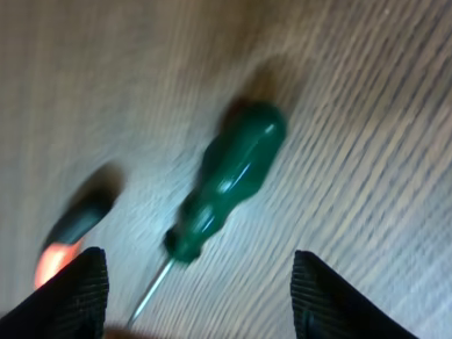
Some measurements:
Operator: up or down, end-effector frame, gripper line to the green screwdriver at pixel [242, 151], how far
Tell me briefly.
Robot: Jog 0.018 m up.
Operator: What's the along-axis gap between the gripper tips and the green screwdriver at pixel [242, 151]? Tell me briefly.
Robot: Still 0.029 m.
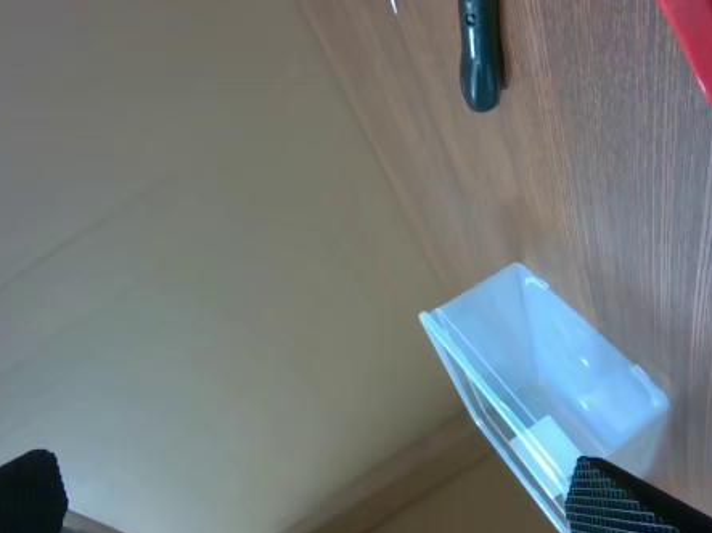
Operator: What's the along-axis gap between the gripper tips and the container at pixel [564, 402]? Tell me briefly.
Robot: Still 0.243 m.
